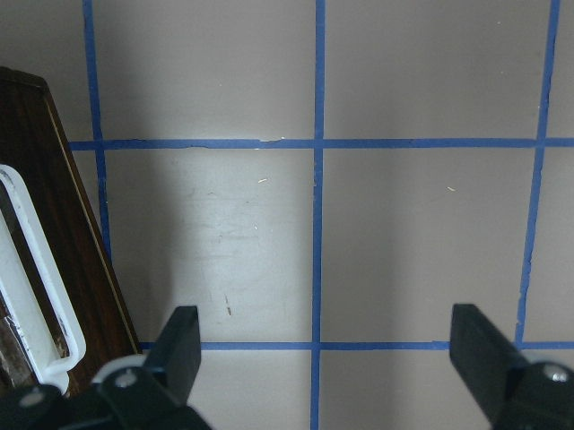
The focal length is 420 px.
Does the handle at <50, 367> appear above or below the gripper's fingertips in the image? below
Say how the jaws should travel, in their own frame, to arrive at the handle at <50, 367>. 0.203m to the left / 0.113m down / 0.140m forward
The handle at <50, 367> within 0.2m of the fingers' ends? no
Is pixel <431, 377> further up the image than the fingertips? no
